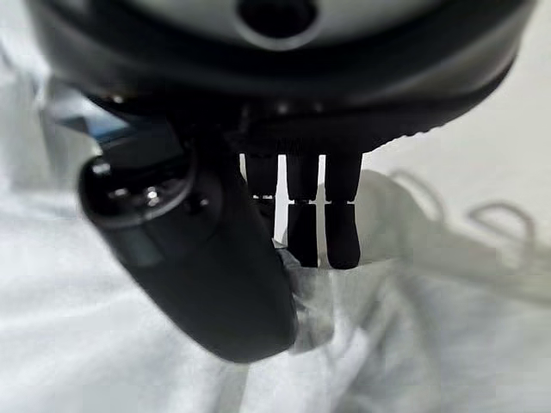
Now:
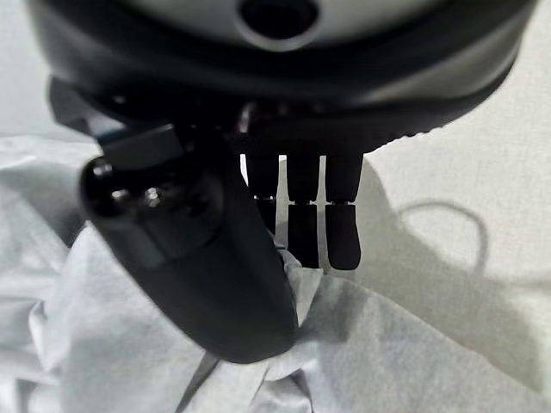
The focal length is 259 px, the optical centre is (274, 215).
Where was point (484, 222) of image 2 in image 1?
out of view
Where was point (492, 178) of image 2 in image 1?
out of view
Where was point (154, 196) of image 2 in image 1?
moved
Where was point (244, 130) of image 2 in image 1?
on the gripper
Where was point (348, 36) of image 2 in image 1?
on the gripper
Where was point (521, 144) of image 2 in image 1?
out of view
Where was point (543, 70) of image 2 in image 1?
out of view
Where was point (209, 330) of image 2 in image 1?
on the gripper
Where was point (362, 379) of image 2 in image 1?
out of view
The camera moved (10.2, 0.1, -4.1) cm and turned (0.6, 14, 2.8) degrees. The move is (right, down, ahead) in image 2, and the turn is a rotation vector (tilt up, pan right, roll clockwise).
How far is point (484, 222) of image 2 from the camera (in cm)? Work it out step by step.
Same point in image 1: out of view, so can't triangulate
Depth by eye ~ 17.3 cm
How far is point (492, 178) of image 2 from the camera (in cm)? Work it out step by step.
Same point in image 1: out of view, so can't triangulate
Depth by eye ~ 17.8 cm
